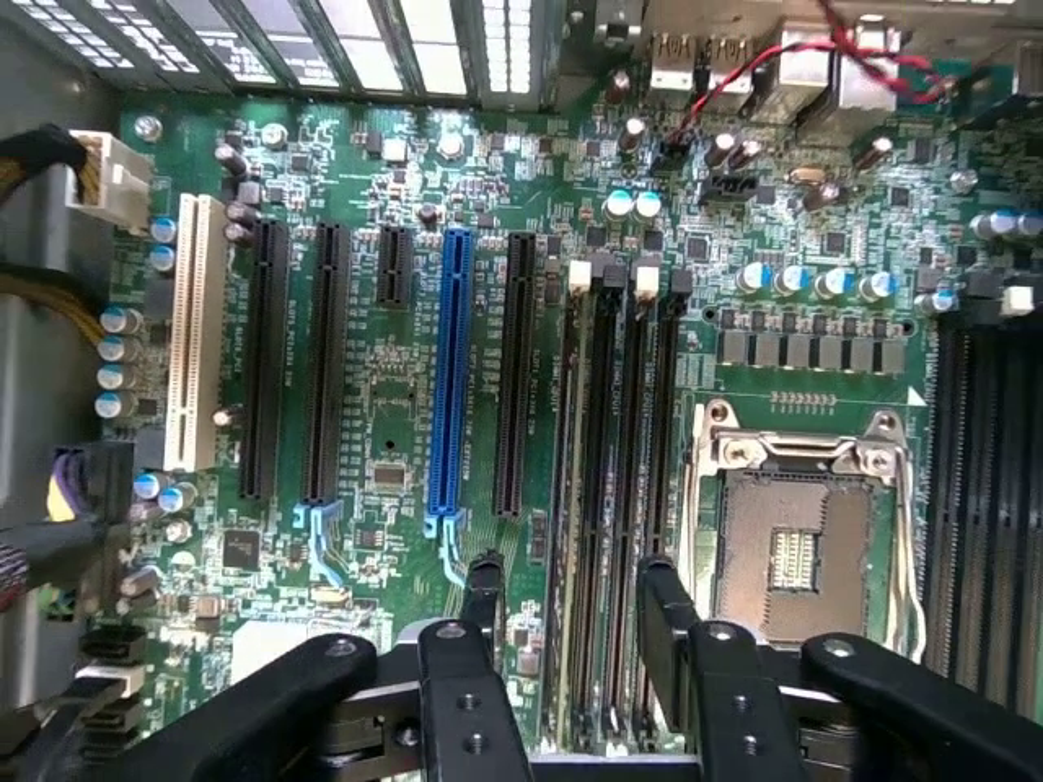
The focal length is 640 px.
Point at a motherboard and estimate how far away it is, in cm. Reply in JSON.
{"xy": [383, 442], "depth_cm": 21.1}
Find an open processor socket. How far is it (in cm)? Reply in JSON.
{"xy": [799, 548], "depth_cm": 21.0}
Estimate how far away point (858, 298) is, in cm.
21.1
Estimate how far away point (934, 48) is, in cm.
19.3
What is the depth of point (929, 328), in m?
0.21
